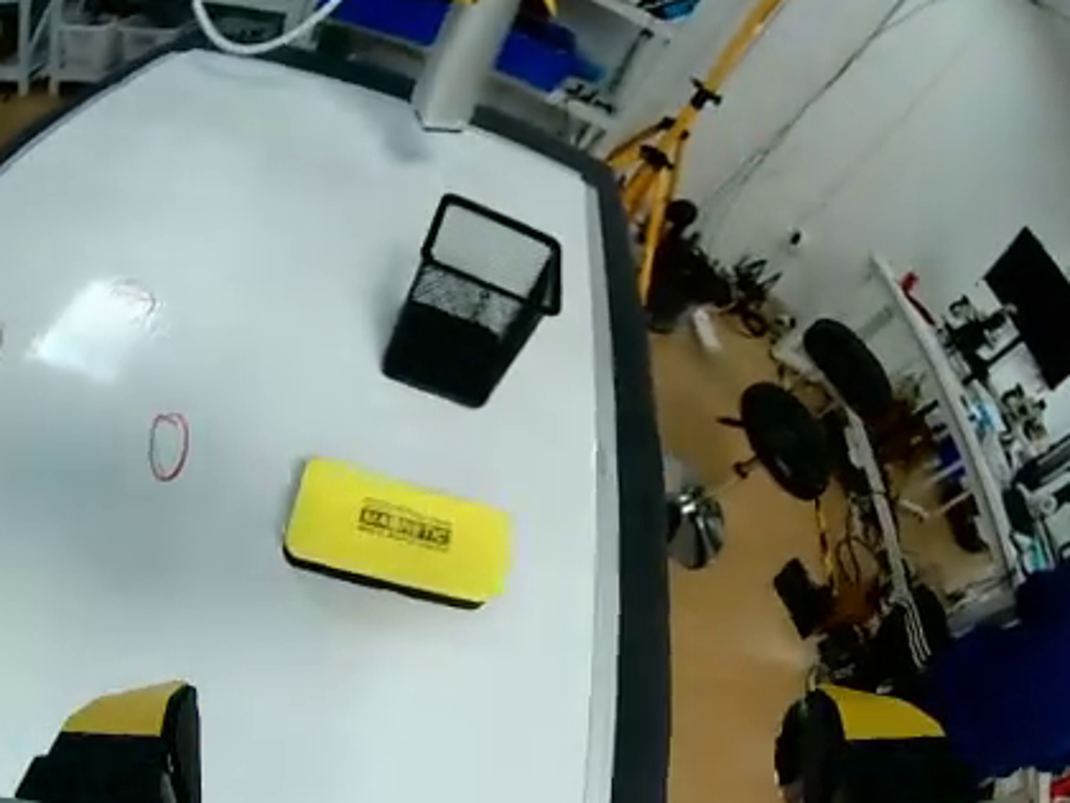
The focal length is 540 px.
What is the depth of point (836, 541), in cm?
189.7
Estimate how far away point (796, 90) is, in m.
1.75
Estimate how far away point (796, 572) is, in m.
1.65
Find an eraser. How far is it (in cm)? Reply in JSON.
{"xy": [398, 534], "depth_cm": 25.2}
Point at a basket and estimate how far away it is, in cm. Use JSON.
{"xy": [475, 302], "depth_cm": 27.2}
